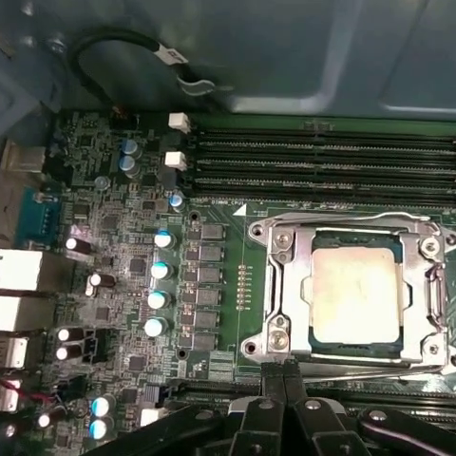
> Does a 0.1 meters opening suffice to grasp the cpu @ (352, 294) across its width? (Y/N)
Y
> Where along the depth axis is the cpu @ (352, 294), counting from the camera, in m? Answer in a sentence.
It's about 0.170 meters away.
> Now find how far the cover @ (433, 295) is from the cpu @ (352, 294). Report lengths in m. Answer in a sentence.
It's about 0.037 meters.
